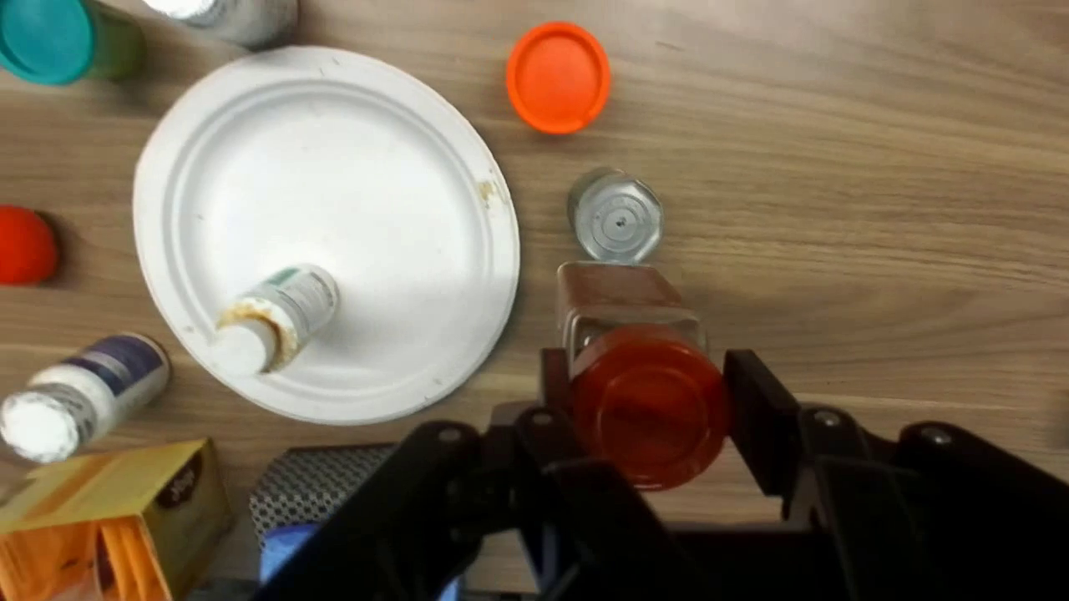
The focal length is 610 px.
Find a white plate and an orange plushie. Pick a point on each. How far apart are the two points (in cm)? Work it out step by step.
White plate: at (367, 165), depth ≈ 35.8 cm
Orange plushie: at (26, 244), depth ≈ 33.8 cm
Gap in the image plane ≈ 18.8 cm
Depth gap = 35.8 - 33.8 = 2.0 cm
Total distance = √(gap in the image plane² + depth gap²) = √(18.8² + 2.0²) = 18.9 cm
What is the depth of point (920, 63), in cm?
34.9
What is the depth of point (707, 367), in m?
0.16
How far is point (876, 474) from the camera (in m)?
0.10
